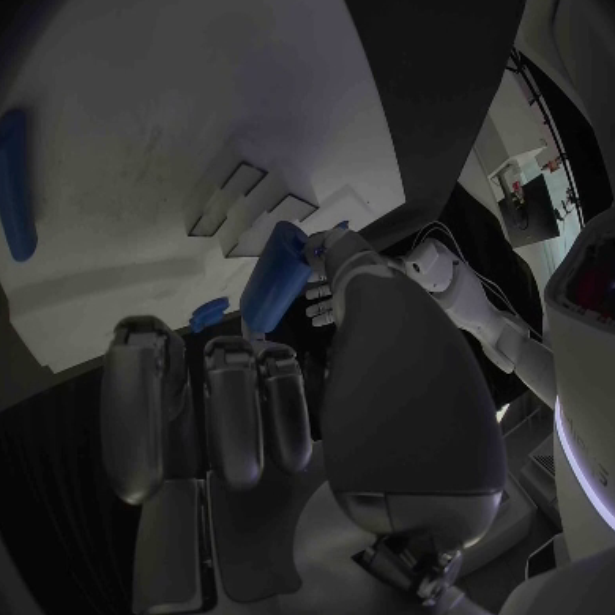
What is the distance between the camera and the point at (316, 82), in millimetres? 74 millimetres from the camera.
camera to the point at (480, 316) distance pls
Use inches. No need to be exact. Looks like 15 inches.
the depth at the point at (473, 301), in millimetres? Maybe 382 millimetres.
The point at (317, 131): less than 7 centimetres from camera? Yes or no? no
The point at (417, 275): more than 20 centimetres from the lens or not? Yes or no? yes
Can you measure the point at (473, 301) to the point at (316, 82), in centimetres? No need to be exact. That's roughly 48 centimetres.
